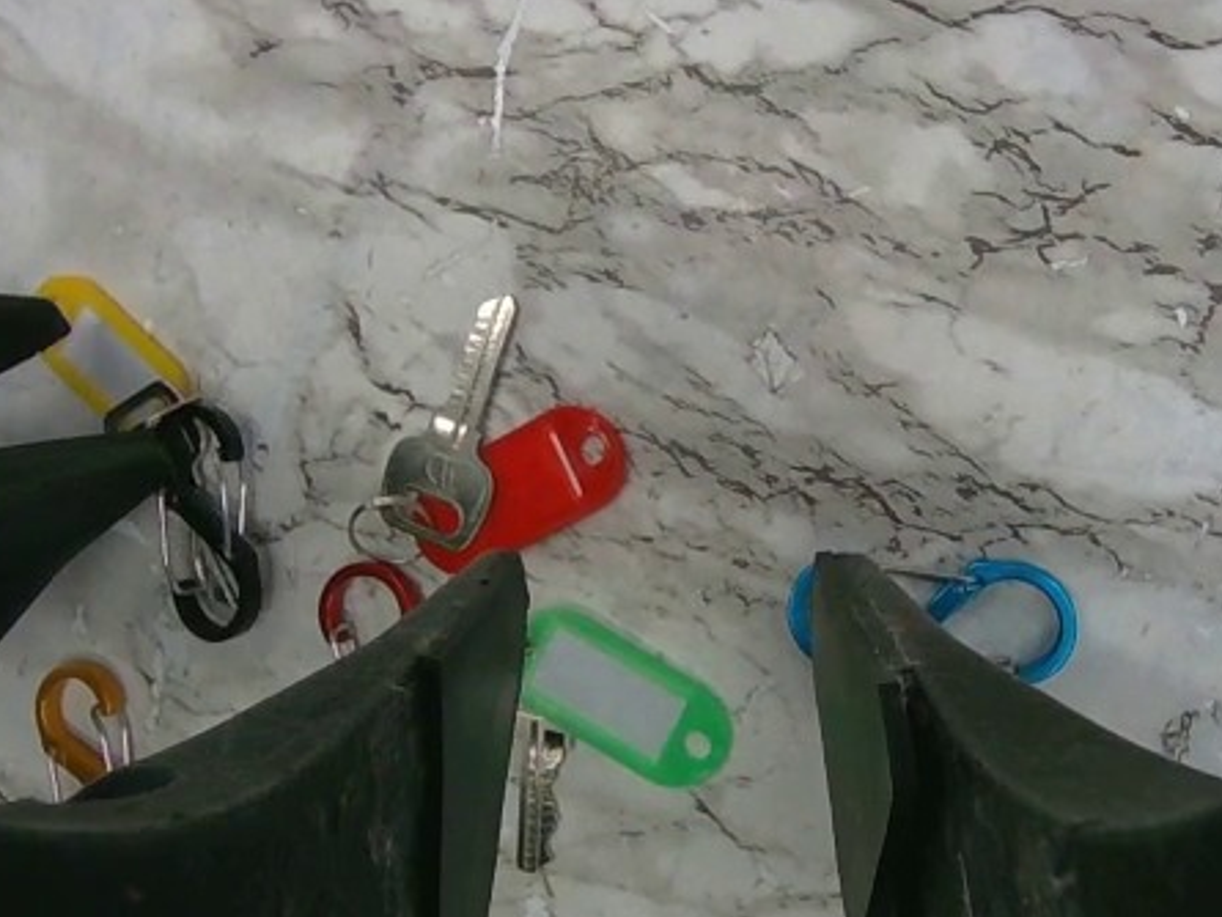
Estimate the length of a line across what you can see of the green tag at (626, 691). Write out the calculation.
Real span ≈ 2.3 cm
Opposite edges: (595, 746), (650, 651)
Span in the image = √((650 - 595)² + (746 - 651)²) = 110 px
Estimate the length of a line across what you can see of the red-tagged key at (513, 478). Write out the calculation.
Real span ≈ 2.2 cm
Opposite edges: (493, 440), (544, 537)
Span in the image = √((544 - 493)² + (537 - 440)²) = 110 px
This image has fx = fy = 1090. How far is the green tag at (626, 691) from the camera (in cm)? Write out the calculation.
Distance = focal length × real span / span in the image = 1090 × 2.3 / 110 = 22.8 cm
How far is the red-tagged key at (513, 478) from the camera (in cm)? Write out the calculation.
Distance = focal length × real span / span in the image = 1090 × 2.2 / 110 = 21.8 cm
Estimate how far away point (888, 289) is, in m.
0.20
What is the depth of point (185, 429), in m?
0.23
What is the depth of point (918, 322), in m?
0.20
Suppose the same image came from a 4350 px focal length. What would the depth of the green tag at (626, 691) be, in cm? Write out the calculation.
Distance = focal length × real span / span in the image = 4350 × 2.3 / 110 = 91.0 cm
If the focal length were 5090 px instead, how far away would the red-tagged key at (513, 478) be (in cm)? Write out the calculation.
Distance = focal length × real span / span in the image = 5090 × 2.2 / 110 = 101.8 cm
